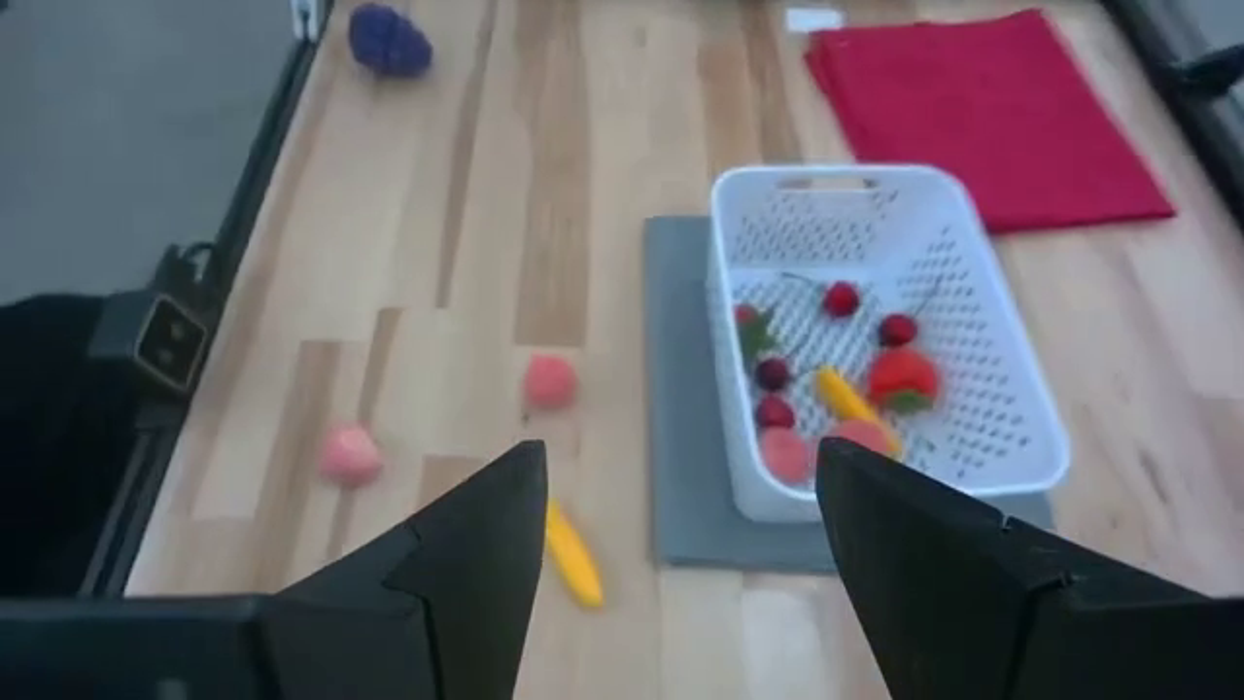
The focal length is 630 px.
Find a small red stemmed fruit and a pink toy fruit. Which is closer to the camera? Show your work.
Small red stemmed fruit: at (897, 331), depth ≈ 39.1 cm
Pink toy fruit: at (352, 463), depth ≈ 33.6 cm
Depths: 33.6 < 39.1
Closer: pink toy fruit
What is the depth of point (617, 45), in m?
0.543
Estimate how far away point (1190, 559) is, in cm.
35.4
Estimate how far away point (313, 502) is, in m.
0.345
